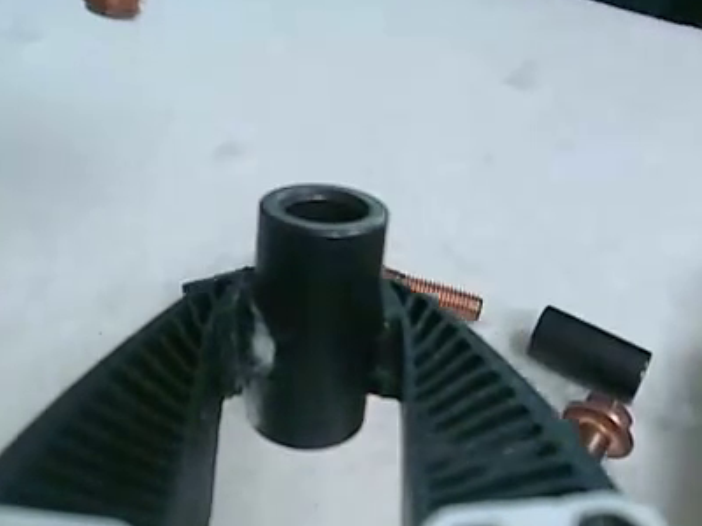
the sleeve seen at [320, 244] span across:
2.0 centimetres
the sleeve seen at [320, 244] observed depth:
11.7 centimetres
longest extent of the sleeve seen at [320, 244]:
4.3 centimetres
